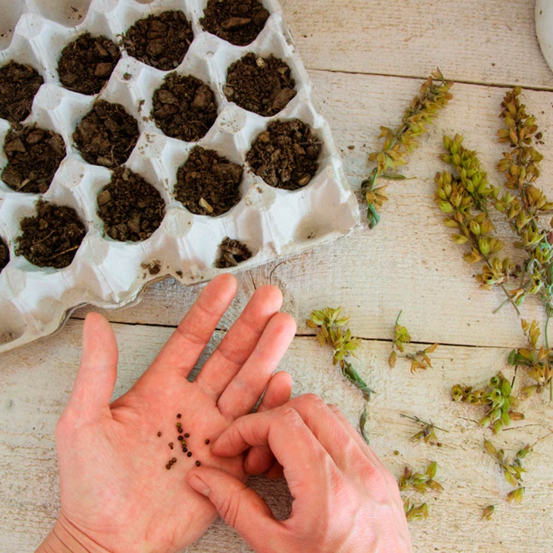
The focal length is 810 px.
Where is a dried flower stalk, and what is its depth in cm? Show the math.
Position in the image: (404, 140)
Edge pixels: (368, 226), (442, 75)
Span in pixels = √((442 − 368)² + (226 − 75)²) = 168 px
Real span ≈ 10.4 cm
Depth = focal length × real span / span in pixels = 810 × 10.4 / 168 = 50.1 cm
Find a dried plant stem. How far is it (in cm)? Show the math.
Position in the image: (422, 422)
Edge pixels: (399, 414), (448, 431)
Span in pixels = √((448 − 399)² + (431 − 414)²) = 52 px
Real span ≈ 3.2 cm
Depth = focal length × real span / span in pixels = 810 × 3.2 / 52 = 49.8 cm
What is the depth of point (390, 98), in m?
0.52
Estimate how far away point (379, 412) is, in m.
0.50
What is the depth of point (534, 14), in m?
0.52
